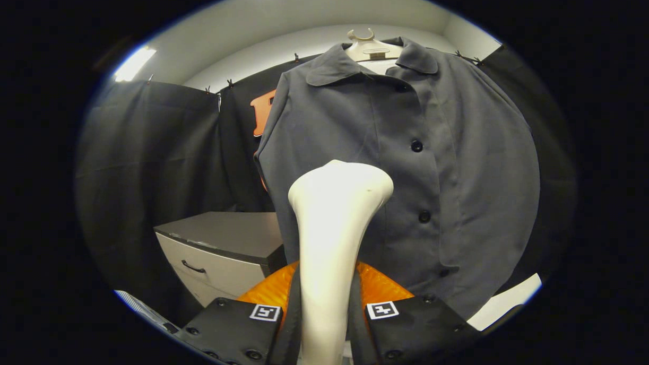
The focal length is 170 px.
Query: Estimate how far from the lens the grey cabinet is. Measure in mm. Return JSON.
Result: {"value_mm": 275}
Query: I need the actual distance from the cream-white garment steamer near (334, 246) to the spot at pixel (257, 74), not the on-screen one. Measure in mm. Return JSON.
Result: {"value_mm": 1421}
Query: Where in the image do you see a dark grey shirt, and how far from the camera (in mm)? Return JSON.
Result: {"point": [448, 167], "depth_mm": 174}
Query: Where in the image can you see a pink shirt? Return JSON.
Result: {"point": null}
